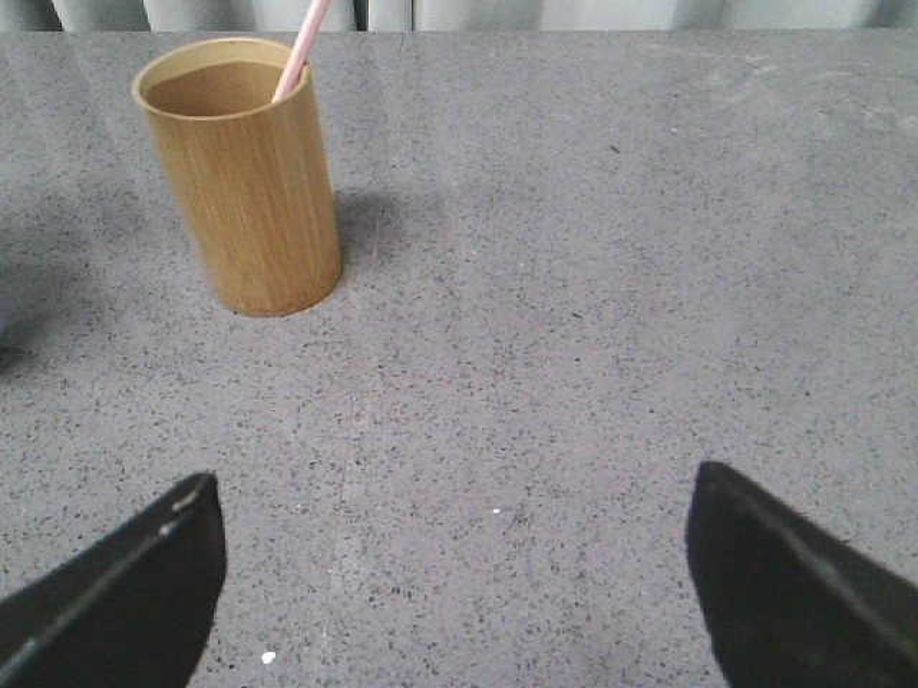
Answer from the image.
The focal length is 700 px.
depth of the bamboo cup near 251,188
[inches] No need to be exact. 13 inches.
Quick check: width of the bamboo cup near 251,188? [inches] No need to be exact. 3 inches.
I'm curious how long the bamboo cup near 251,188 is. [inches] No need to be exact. 6 inches.
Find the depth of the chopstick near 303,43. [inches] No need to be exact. 13 inches.
